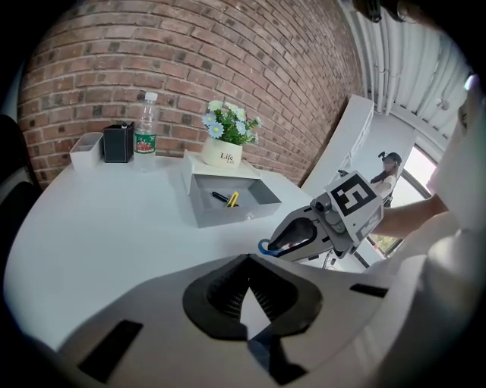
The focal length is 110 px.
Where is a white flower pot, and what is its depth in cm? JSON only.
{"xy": [218, 154], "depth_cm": 30.5}
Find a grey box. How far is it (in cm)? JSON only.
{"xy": [257, 201], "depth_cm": 39.2}
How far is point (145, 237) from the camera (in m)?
0.16
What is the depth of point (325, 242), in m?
0.15
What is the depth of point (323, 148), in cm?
116.7
